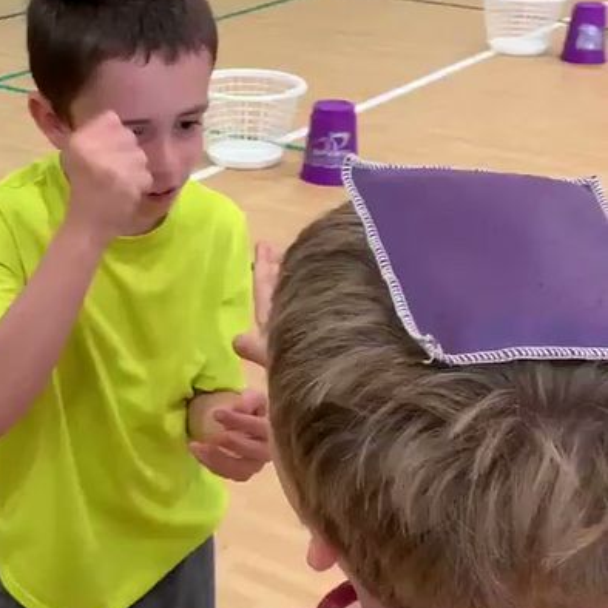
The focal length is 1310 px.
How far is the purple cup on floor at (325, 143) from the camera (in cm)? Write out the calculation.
Opposite edges: (339, 99), (324, 187)
Actual size: about 26.6 cm
Size in pixels = sqrt((339 - 324)^2 + (187 - 99)^2) = 89 px
Depth = focal length * actual size / size in pixels = 1310 * 26.6 / 89 = 391.5 cm
